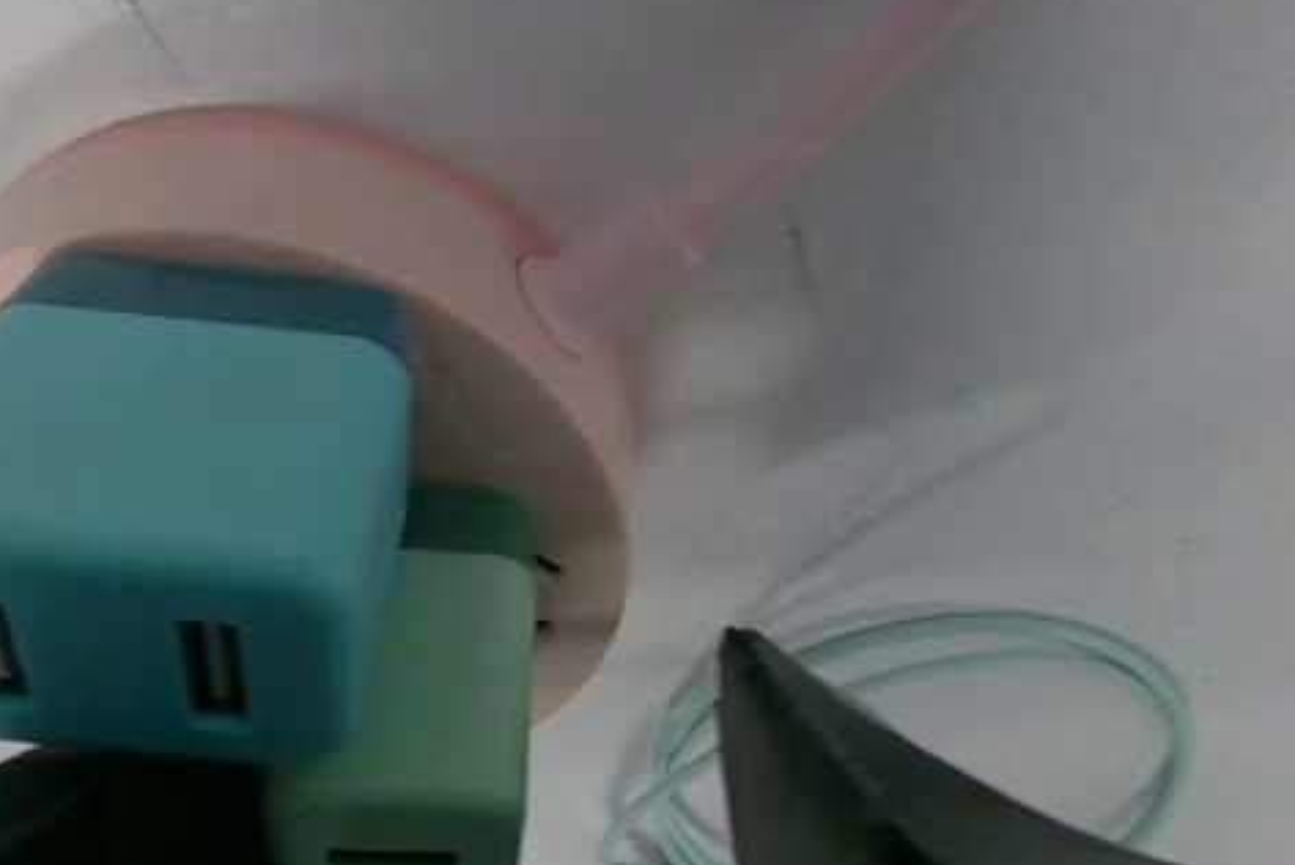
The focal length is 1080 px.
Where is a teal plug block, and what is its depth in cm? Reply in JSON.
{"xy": [124, 539], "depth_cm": 7.9}
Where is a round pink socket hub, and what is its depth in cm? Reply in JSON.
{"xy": [240, 188], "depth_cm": 11.0}
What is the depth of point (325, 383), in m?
0.097
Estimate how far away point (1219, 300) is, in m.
0.142
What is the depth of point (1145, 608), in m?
0.183
